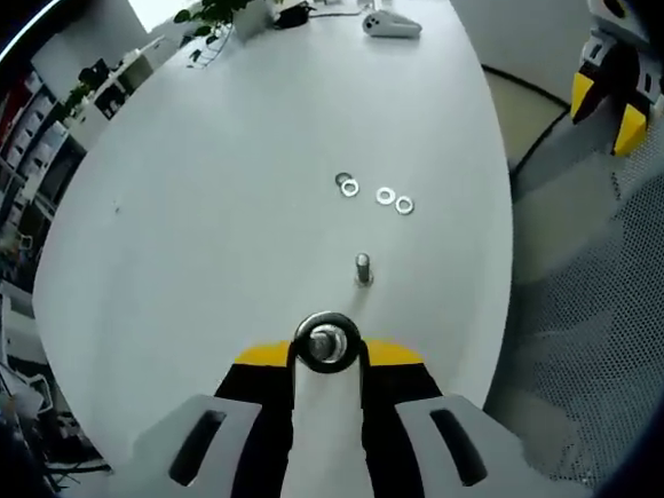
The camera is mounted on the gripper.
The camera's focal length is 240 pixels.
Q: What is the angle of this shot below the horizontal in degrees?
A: 69 deg.
